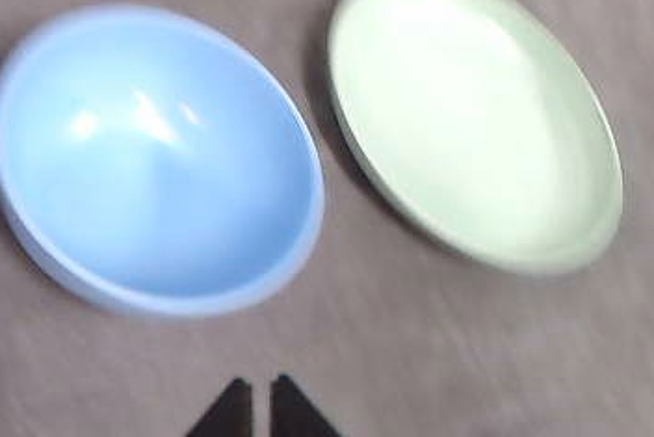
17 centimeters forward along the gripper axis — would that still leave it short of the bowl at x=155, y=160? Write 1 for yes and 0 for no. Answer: 1
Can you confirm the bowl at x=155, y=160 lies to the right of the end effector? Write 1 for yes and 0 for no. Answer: 0
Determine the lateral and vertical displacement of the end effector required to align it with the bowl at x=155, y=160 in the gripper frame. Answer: left by 5.0 centimeters, down by 4.6 centimeters
